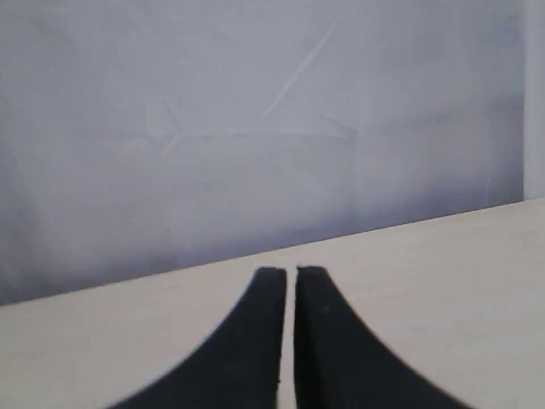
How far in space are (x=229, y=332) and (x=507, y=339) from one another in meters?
0.42

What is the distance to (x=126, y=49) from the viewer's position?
64.1cm

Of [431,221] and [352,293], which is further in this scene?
[431,221]

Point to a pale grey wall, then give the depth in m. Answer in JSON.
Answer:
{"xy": [202, 113], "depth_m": 0.672}

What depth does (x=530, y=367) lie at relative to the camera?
399mm

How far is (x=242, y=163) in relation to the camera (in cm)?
69.7

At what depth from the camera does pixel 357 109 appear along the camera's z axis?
0.67m

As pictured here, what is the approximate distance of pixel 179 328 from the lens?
591 millimetres

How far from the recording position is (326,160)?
695 millimetres

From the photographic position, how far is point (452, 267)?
566 mm

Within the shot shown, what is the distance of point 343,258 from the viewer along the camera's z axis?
2.142 ft

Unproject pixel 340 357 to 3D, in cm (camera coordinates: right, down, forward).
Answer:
(1.0, 2.3, 7.7)

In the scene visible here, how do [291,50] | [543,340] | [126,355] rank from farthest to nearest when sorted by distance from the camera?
[291,50], [126,355], [543,340]

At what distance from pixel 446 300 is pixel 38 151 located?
54.6cm

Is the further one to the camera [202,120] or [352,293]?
[202,120]

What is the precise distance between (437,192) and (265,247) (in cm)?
25.7

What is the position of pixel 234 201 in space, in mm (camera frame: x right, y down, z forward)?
(-53, -4, 716)

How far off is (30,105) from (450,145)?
558 millimetres
